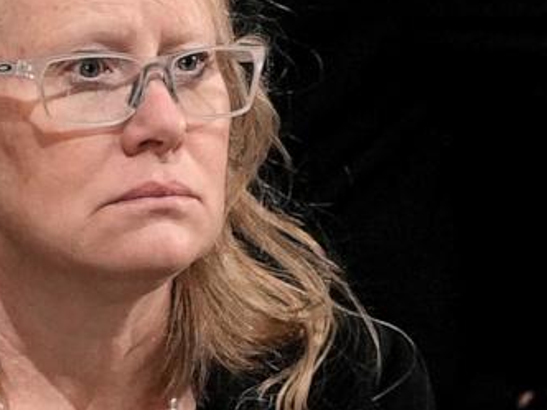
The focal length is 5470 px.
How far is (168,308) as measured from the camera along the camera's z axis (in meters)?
6.09

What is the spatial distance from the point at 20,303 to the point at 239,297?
12.4 inches

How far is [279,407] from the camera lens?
5.99 metres

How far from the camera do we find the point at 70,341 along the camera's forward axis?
593 centimetres

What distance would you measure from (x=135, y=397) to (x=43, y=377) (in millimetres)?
131

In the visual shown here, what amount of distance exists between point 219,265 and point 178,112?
509mm

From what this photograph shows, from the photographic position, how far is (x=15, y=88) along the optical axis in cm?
578

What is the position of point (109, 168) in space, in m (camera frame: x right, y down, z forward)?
(-0.17, -0.04, 5.66)

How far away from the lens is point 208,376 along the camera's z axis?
19.9ft

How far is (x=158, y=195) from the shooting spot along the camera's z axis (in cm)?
565

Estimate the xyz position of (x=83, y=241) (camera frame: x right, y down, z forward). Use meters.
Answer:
(-0.20, 0.04, 5.68)

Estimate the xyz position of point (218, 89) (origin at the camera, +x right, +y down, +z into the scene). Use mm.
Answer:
(-59, -123, 5848)

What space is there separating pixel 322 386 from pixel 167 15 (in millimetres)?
517

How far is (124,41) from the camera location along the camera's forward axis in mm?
5738

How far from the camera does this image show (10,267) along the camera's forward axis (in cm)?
594

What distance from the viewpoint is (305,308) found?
20.3ft

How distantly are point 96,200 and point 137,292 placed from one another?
0.21 m

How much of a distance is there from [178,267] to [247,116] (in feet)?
2.06
